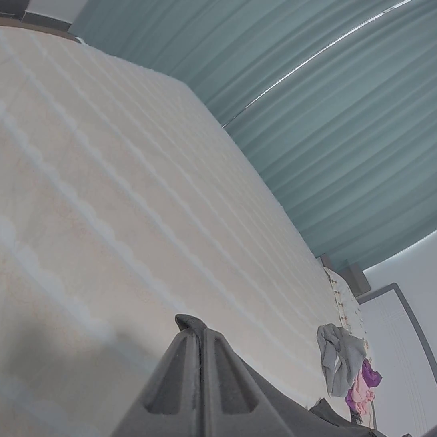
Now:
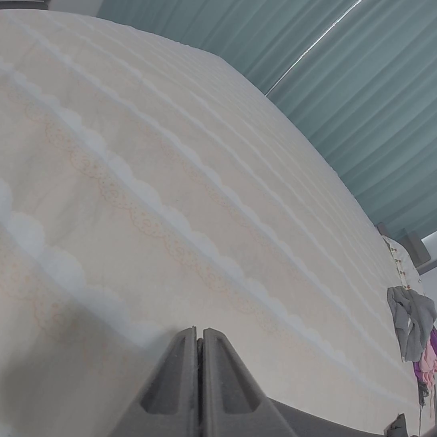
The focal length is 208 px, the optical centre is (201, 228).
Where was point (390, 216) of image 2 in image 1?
[334, 248]
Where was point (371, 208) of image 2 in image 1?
[317, 239]
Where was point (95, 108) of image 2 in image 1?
[14, 184]
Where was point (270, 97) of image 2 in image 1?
[227, 129]
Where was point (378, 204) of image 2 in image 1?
[324, 236]
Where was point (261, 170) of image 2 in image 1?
[187, 231]
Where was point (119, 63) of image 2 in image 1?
[56, 111]
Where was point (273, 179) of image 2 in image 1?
[199, 239]
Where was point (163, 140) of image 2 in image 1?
[79, 217]
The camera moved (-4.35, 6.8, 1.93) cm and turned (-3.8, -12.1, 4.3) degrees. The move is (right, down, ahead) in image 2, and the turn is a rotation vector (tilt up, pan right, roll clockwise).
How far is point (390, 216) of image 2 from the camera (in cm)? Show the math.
Same point in image 1: (334, 248)
Lens distortion: too large to triangulate
Estimated depth ≈ 132.4 cm
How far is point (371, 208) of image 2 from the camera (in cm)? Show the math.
Same point in image 1: (317, 239)
Lens distortion: too large to triangulate
Estimated depth ≈ 135.5 cm
